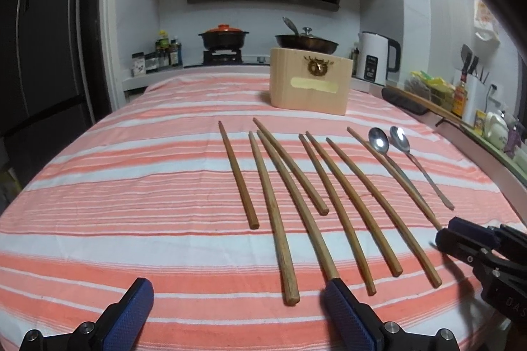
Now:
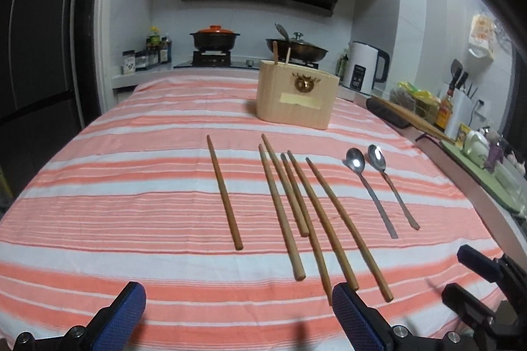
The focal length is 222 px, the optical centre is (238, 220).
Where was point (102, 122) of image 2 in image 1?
[111, 118]
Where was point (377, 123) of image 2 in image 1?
[395, 111]
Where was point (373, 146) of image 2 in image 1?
[395, 128]
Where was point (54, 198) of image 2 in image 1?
[54, 188]
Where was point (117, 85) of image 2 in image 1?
[128, 87]
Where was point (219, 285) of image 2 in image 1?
[229, 271]
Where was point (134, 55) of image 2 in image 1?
[143, 57]
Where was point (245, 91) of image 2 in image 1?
[258, 84]
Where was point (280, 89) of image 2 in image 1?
[293, 73]
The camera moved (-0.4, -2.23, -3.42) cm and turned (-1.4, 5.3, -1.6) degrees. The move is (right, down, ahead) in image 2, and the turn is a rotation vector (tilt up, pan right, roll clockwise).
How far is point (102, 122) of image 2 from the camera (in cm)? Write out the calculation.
In image 1: (111, 118)
Lens distortion: too large to triangulate
Estimated depth ≈ 41.0 cm
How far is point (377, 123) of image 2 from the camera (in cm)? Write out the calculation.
In image 1: (395, 111)
Lens distortion: too large to triangulate
Estimated depth ≈ 55.1 cm
